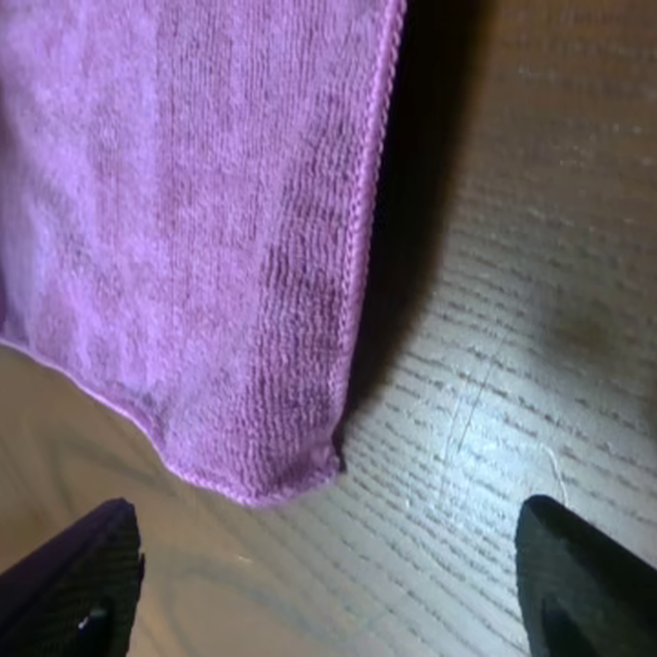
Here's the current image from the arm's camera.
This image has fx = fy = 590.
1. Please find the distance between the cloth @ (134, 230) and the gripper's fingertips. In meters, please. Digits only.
0.147
